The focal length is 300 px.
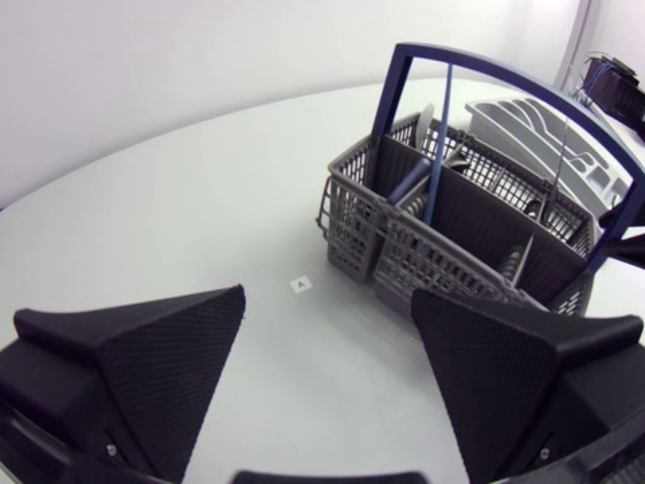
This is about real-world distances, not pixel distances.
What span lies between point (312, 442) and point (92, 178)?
0.491 m

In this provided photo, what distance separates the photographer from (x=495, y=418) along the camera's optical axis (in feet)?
0.176

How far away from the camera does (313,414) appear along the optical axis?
0.219m

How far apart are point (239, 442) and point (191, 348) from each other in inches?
7.18

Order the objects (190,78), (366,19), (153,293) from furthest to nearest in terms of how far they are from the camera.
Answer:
(366,19), (190,78), (153,293)

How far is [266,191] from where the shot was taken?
1.234ft

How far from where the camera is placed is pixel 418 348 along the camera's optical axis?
25.5cm

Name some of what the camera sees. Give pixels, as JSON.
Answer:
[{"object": "basket", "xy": [448, 235]}]

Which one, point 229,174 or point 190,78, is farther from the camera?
point 190,78

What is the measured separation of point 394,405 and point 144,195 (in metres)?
0.391

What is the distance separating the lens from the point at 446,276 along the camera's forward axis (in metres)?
0.195

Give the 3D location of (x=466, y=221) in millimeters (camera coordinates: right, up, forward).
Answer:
(123, 16, 239)

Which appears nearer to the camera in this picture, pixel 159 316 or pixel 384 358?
pixel 159 316

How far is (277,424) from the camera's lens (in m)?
0.213

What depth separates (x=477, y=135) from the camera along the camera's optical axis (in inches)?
18.66

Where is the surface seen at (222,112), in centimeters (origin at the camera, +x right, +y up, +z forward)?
(-19.1, 24.1, 51.5)

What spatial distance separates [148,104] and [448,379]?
0.557 meters

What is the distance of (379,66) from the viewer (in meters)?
0.603
